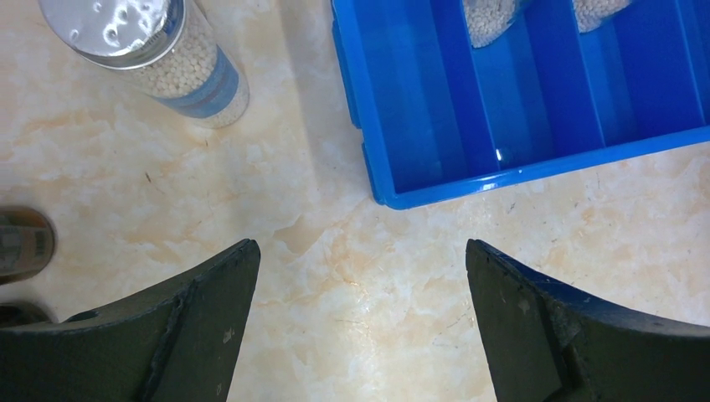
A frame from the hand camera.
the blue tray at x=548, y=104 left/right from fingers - 165 mm to the right.
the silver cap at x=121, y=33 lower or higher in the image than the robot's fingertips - Higher.
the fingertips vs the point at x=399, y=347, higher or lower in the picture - Higher.
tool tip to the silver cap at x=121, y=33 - 140 mm.
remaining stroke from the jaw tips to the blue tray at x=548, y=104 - 188 mm.
